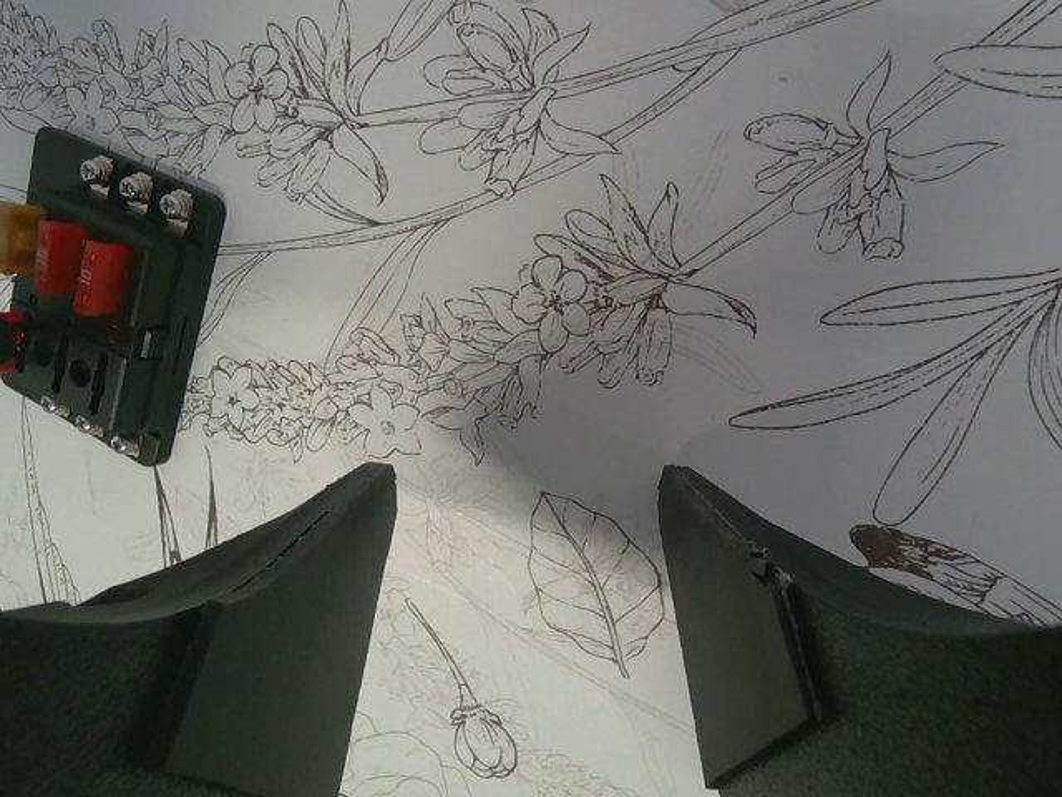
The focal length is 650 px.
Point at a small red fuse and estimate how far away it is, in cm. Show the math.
Position in the image: (60, 241)
Edge pixels: (55, 295), (63, 222)
Span in the image = √((63 - 55)² + (295 - 222)²) = 73 px
Actual span ≈ 1.9 cm
Depth = focal length × actual span / span in the image = 650 × 1.9 / 73 = 16.9 cm
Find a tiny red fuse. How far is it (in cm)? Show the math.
Position in the image: (105, 264)
Edge pixels: (95, 315), (109, 245)
Span in the image = √((109 - 95)² + (315 - 245)²) = 71 px
Actual span ≈ 1.9 cm
Depth = focal length × actual span / span in the image = 650 × 1.9 / 71 = 17.4 cm
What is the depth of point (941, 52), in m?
0.126
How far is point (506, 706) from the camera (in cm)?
17.7
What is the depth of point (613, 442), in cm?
15.7
